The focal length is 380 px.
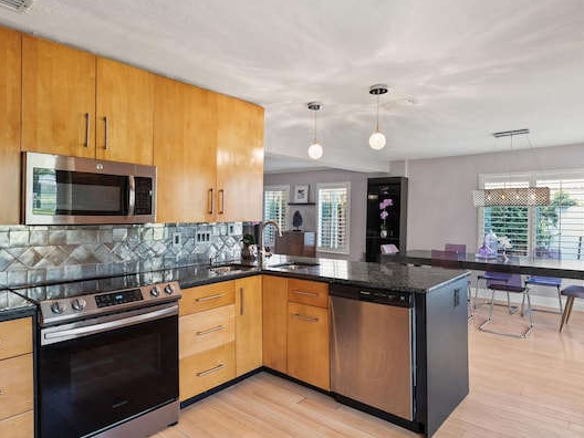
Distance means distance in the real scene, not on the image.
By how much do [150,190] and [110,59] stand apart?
88 centimetres

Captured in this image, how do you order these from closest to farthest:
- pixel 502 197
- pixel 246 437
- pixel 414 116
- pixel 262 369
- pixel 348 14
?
pixel 348 14 → pixel 246 437 → pixel 262 369 → pixel 414 116 → pixel 502 197

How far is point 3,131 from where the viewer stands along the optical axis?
1.99 meters

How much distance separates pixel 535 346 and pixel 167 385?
3636mm

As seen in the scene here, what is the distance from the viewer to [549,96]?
320 cm

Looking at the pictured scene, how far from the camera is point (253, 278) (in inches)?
119

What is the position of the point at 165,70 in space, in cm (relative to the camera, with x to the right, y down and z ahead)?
(-89, -104, 265)

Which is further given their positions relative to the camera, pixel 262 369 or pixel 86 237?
pixel 262 369

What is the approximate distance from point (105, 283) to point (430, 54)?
250 centimetres

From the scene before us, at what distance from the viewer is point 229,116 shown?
3213 millimetres

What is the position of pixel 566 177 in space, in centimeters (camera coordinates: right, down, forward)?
(392, -59, 544)

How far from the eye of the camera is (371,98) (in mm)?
3296

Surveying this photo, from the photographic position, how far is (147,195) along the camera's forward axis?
8.51ft

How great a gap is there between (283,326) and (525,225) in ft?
15.2

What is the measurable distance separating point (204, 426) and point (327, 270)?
53.6 inches

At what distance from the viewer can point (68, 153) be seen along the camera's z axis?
223cm

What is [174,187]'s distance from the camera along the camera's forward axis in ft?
9.19

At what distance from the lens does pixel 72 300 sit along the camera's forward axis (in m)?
1.94

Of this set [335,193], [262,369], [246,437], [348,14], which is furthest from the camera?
[335,193]

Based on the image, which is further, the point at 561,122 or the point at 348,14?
the point at 561,122

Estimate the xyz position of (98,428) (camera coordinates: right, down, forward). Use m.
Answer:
(-1.04, 1.13, 2.05)

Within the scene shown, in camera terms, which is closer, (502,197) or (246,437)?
(246,437)

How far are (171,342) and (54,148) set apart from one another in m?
1.34
